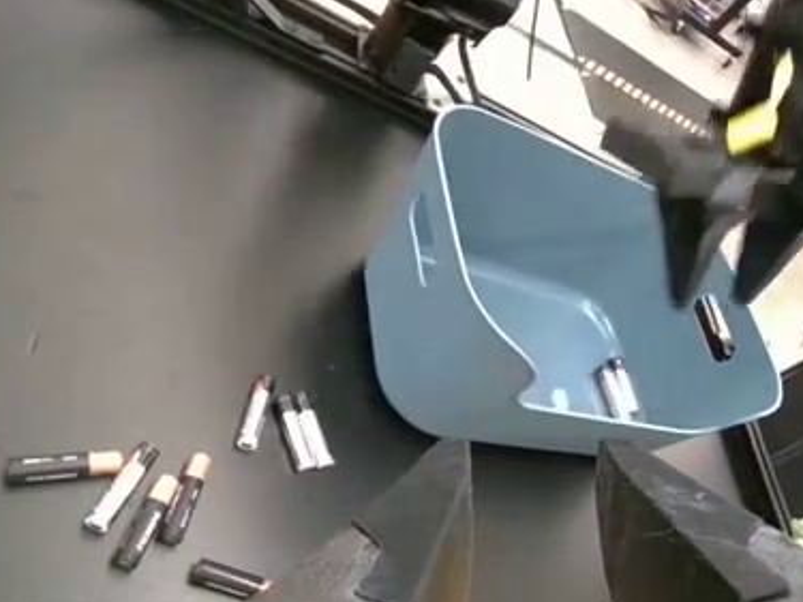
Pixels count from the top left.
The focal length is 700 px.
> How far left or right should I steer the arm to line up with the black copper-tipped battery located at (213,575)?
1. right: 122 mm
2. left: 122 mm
2.
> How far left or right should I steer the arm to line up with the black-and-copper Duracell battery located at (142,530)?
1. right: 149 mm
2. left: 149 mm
2.
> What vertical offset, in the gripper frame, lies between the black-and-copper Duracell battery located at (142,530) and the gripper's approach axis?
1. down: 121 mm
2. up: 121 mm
1.
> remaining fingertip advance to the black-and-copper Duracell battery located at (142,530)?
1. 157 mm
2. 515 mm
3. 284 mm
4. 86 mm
1.
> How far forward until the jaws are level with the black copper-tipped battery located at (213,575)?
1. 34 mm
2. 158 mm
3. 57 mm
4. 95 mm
2.
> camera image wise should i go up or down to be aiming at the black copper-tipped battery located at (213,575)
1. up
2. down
2.
